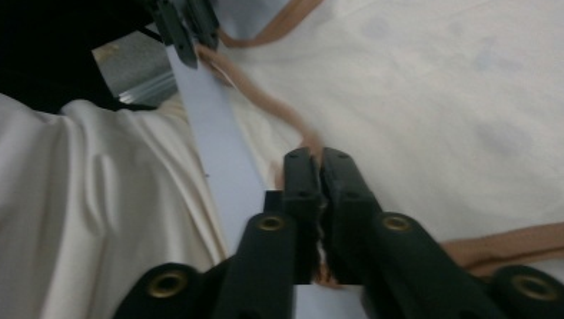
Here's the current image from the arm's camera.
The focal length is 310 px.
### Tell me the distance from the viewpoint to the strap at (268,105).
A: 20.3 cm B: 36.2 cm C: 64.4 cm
A: 20.3 cm

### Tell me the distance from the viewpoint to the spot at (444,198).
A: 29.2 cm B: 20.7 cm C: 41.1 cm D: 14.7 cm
D: 14.7 cm

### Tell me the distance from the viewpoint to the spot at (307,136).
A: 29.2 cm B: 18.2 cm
B: 18.2 cm

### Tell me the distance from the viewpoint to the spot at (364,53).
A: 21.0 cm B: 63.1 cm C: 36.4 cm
A: 21.0 cm

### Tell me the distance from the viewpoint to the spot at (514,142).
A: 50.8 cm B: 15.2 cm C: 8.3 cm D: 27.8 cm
B: 15.2 cm

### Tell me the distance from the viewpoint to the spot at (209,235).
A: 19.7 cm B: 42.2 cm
A: 19.7 cm

